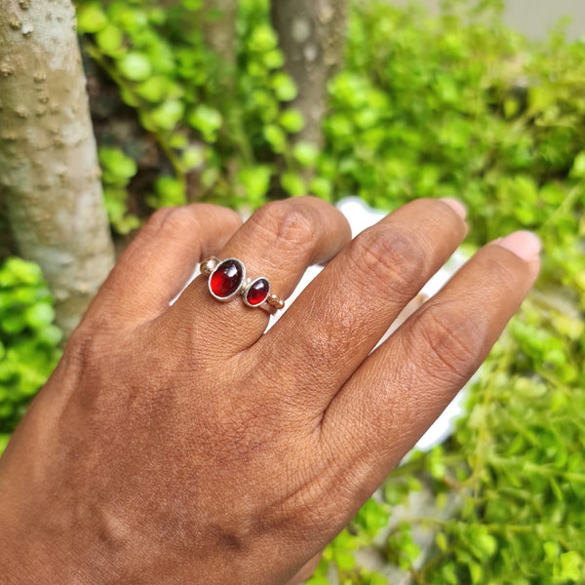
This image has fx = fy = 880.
Say the depth of pixel (195,428). I need it in centimetres. Just the number.
19.1
Work out how far pixel (490,314) is from the camera's viewpoint. I need it in centimetres. Just the number.
19.4
Where along the depth axis is the oval red gemstone at (226,278), counting from the camera (centimetres)? Just the number.
19.0
